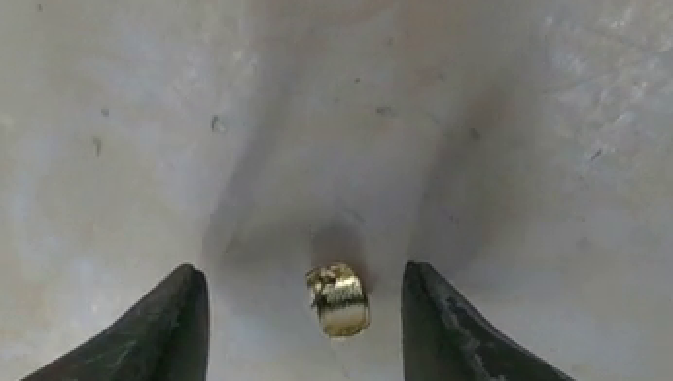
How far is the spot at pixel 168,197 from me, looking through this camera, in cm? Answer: 15.1
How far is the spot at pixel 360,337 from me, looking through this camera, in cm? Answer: 15.9
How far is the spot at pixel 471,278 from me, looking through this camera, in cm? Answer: 15.1
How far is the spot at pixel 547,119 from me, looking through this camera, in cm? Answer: 13.6
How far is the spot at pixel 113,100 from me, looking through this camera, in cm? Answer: 14.4
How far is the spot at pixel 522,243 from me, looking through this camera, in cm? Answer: 14.7
